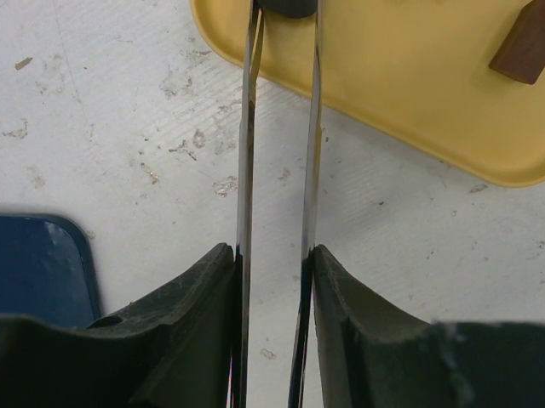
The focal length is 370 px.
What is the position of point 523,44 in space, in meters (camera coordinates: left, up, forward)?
(-0.121, 0.077, 0.173)

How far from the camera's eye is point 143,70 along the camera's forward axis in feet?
0.704

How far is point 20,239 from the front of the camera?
25.1 cm

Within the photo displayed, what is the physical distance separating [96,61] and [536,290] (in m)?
0.301

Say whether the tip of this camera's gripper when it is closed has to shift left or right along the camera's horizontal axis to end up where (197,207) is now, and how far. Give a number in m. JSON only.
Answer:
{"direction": "left", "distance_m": 0.047}

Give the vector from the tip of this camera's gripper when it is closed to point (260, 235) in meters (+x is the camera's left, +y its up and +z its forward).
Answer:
(0.008, -0.001, 0.085)

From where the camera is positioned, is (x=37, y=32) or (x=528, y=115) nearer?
(x=528, y=115)

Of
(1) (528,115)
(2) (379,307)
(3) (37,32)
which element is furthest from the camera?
(3) (37,32)

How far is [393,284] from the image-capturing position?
0.233 m

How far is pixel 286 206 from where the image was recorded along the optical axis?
227 mm

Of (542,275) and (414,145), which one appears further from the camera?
(542,275)

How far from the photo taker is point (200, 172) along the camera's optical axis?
22.7 centimetres

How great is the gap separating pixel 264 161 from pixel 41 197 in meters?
0.149

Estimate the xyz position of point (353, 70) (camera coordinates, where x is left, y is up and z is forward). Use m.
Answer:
(-0.044, 0.073, 0.199)

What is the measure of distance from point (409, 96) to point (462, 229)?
8.7 centimetres

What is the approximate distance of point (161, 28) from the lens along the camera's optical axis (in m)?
0.207

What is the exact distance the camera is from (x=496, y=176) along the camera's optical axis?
20.3 centimetres

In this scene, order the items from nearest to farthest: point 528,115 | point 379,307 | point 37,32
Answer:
point 379,307 → point 528,115 → point 37,32

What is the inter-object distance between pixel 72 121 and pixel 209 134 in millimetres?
85

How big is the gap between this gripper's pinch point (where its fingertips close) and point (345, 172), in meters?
0.089

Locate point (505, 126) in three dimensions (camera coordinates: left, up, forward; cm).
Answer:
(-12.9, 4.3, 19.8)

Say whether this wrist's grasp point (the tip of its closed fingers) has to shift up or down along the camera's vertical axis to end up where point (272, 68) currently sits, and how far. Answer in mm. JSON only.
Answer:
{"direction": "up", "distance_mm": 93}

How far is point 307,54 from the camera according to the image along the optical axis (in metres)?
0.199

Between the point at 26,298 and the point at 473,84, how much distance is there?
12.65 inches

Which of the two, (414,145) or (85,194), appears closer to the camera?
(414,145)

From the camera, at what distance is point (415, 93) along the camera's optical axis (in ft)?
0.653

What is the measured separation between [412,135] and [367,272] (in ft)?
0.291
